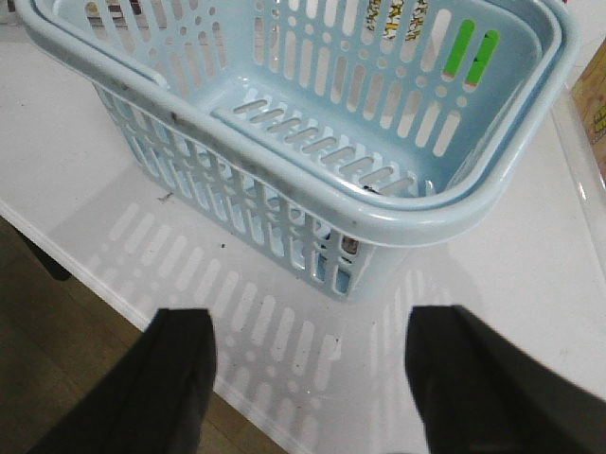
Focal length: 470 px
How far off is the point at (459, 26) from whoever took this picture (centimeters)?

34.1 centimeters

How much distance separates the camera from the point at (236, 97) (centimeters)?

49.4 centimeters

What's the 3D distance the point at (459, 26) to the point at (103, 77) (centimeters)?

24.6 centimeters

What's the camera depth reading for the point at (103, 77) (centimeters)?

26.1 centimeters

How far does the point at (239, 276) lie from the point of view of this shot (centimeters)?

39.3 centimeters

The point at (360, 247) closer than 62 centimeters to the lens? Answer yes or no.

yes

